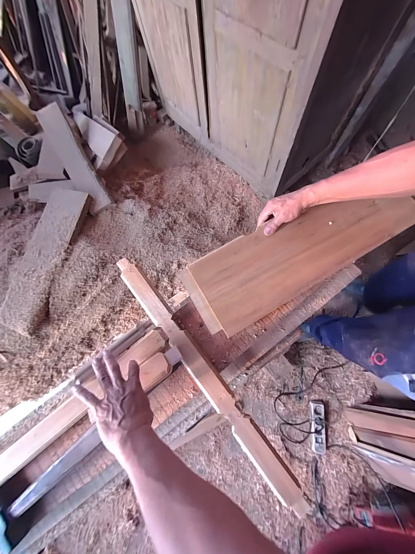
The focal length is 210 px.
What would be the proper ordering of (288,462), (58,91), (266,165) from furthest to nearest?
(58,91)
(288,462)
(266,165)

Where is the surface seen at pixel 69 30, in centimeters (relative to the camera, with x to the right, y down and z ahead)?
(-97.4, -173.8, 145.4)

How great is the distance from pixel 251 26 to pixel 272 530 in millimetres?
2042

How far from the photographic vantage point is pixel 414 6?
2.129ft

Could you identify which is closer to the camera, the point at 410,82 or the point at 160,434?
the point at 160,434

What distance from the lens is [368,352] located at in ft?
2.074

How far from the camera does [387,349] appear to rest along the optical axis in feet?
1.884

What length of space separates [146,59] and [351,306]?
1.900 meters

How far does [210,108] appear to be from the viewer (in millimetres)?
992

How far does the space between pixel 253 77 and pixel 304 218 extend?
560 mm

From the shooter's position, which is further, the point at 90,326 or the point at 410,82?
the point at 410,82

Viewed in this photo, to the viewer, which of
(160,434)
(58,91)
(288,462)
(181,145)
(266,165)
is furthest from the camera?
(58,91)

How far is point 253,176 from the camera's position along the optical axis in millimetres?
1120

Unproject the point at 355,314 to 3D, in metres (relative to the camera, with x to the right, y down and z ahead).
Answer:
(0.817, 0.209, 1.135)

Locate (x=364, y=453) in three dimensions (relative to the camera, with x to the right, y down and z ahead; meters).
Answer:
(0.745, 0.837, 0.977)

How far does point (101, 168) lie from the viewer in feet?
3.754

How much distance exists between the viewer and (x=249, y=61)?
2.232ft

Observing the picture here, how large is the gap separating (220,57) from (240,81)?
10.7 cm

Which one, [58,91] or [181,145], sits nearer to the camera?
[181,145]

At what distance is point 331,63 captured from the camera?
0.595m

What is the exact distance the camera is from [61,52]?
1.539 m

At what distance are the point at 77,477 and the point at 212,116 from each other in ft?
4.543

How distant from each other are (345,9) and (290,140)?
312mm
